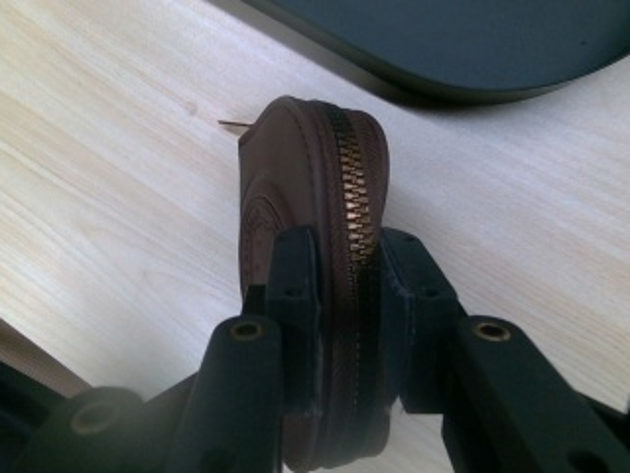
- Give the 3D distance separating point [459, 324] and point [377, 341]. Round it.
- Best guess: 0.03 m.
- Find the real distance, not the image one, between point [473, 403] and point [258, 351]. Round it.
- 0.03 m or so.
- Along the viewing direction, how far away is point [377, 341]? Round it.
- Roughly 0.10 m.
